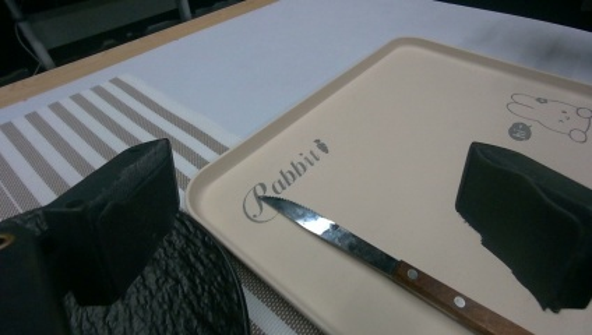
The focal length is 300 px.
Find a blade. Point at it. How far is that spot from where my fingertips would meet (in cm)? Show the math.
Where the fingertips would meet: pixel (323, 173), depth ≈ 11.2 cm
Blade: pixel (303, 215), depth ≈ 22.0 cm
Forward = object depth − fingertip depth = 22.0 − 11.2 = 10.8 cm
Right of the fingertips ≈ -0.4 cm
Down from the fingertips ≈ 3.3 cm
Straight-line distance = √(forward² + right² + down²) = √(10.8² + (-0.4)² + 3.3²) = 11.3 cm
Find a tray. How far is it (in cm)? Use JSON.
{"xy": [360, 155], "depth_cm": 26.6}
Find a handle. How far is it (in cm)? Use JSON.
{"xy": [474, 316], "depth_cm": 16.6}
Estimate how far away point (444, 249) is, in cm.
20.1
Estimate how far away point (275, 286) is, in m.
0.176
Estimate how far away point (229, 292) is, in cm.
16.3
